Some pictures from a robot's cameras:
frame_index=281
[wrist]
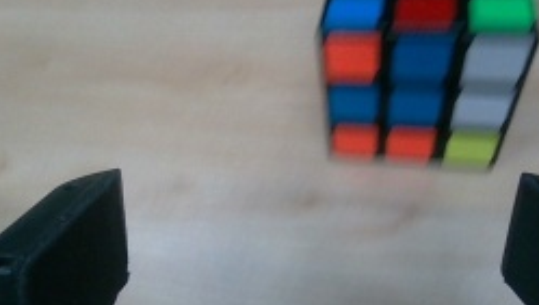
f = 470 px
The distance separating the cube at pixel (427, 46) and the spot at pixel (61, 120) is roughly 16.0 centimetres.
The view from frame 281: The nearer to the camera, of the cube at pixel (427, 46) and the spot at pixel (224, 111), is the cube at pixel (427, 46).
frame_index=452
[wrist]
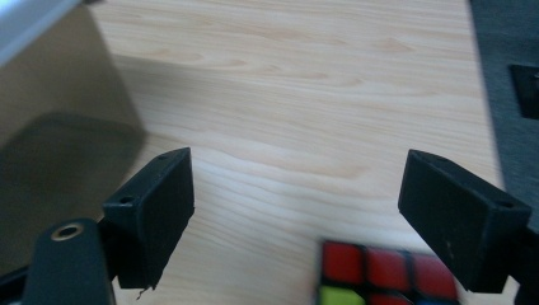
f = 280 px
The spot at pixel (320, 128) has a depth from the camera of 23.0 centimetres.
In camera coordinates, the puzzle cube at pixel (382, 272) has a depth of 11.2 centimetres.
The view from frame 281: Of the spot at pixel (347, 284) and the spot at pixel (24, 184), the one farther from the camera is the spot at pixel (24, 184).
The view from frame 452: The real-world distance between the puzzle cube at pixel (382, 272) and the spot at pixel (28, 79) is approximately 36.7 centimetres.
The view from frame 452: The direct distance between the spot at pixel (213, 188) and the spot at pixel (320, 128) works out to 9.9 centimetres.
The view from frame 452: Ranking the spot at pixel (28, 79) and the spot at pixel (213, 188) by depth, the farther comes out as the spot at pixel (28, 79).
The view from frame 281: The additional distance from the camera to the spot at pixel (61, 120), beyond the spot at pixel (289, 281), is 6.7 centimetres.
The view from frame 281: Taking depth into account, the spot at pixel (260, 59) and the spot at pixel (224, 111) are 3.3 centimetres apart.
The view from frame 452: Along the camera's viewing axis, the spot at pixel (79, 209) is 19.8 centimetres out.
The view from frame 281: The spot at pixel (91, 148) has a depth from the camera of 19.7 centimetres.
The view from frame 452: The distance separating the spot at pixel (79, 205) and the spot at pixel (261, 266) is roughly 14.0 centimetres.
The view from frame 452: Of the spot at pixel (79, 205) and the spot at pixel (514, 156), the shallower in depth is the spot at pixel (79, 205).
